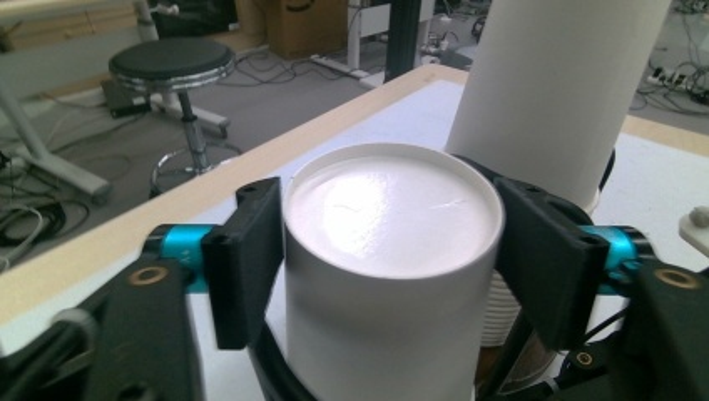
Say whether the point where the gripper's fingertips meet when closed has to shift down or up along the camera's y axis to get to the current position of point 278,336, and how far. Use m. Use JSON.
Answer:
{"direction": "down", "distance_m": 0.079}

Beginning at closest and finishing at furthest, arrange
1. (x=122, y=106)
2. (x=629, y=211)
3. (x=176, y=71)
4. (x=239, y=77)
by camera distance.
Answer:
1. (x=629, y=211)
2. (x=176, y=71)
3. (x=122, y=106)
4. (x=239, y=77)

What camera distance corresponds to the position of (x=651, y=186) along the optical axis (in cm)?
36.3

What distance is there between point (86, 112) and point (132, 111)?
0.244m

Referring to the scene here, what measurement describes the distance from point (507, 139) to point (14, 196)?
5.735 ft

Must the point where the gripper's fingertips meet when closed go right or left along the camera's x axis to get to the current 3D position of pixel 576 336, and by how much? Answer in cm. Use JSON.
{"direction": "right", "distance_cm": 3.4}

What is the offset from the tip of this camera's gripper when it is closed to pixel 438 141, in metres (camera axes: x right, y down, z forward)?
(0.088, -0.076, 0.306)

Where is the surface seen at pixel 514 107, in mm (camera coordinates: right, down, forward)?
(54, -32, 123)

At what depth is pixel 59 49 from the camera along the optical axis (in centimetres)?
133.7

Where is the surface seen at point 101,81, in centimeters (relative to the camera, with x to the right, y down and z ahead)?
(-138.9, -65.5, 197.1)

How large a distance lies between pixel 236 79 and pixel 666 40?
325.4cm

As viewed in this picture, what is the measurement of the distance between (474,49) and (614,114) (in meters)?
2.054

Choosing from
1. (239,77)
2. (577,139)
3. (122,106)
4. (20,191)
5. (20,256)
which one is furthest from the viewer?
(239,77)

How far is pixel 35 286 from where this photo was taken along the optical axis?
266mm

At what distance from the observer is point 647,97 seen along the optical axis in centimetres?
213.0

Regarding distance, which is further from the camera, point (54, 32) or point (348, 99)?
point (348, 99)

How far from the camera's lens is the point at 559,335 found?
7.1 cm

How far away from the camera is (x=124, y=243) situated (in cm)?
28.9

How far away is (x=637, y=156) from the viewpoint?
407 millimetres

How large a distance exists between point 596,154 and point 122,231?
348mm

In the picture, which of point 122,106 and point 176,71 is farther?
point 122,106

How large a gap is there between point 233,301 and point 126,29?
72.21 inches

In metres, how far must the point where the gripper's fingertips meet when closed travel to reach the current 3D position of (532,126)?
0.060

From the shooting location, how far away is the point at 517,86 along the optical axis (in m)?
0.128

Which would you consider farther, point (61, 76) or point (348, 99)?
point (348, 99)

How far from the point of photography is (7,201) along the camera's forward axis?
1.286 metres

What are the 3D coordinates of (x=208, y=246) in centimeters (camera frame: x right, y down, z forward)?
(-2.9, 0.9, 7.1)
